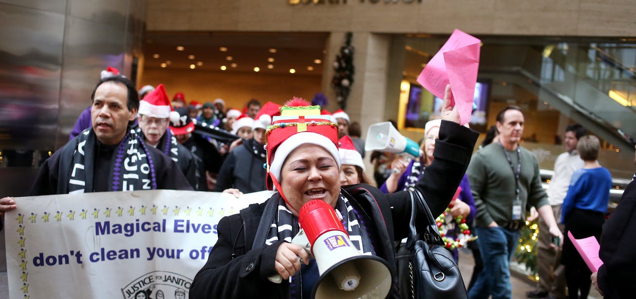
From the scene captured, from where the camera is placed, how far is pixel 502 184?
5621 mm

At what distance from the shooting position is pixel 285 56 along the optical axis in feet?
60.1

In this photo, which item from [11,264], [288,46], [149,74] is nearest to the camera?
[11,264]

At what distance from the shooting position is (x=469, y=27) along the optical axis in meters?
12.2

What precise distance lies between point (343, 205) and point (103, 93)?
78.2 inches

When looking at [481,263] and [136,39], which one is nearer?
[481,263]

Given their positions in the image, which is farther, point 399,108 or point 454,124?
point 399,108

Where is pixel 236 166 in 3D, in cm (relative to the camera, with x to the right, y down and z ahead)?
(-85, 18, 607)

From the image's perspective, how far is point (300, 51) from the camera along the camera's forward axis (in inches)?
677

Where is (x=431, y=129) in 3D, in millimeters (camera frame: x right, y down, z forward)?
(856, -150, 4383)

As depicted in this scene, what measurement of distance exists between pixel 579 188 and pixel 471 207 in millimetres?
1873

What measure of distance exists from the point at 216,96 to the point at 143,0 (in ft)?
60.3

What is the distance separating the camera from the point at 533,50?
12.1 metres

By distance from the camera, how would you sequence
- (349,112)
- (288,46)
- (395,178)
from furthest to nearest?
(288,46) > (349,112) > (395,178)

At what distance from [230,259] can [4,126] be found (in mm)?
3835

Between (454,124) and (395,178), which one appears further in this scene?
(395,178)

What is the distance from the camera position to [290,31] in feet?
47.1

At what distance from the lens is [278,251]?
2.01m

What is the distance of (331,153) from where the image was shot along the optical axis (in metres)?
2.34

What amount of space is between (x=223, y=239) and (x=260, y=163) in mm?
3759

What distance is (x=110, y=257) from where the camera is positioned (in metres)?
3.57

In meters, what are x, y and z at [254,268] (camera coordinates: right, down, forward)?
(-0.22, 0.42, 2.04)

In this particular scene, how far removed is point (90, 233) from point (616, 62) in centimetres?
1048
